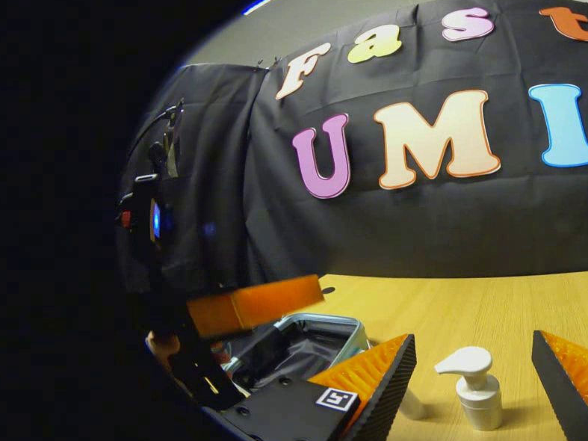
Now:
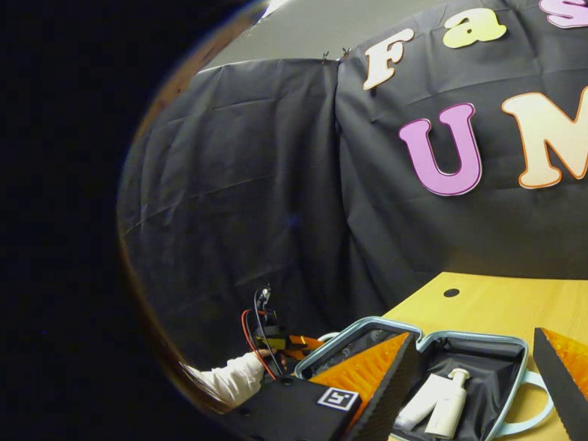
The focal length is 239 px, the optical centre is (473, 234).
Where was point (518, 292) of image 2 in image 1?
[380, 288]
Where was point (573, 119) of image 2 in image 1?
[432, 124]
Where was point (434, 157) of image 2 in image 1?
[316, 162]
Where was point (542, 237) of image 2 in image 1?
[400, 235]
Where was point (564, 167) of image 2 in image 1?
[419, 168]
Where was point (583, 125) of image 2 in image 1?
[440, 130]
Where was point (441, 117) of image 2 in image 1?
[324, 127]
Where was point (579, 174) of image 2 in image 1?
[432, 174]
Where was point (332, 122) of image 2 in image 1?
[245, 128]
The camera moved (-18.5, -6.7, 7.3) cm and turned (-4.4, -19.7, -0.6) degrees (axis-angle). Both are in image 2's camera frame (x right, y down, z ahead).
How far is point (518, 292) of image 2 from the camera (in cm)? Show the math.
In image 1: (380, 288)
Lens distortion: too large to triangulate
Depth by eye ≈ 73.4 cm
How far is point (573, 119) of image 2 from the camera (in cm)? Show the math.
In image 1: (432, 124)
Lens distortion: too large to triangulate
Depth by eye ≈ 58.2 cm
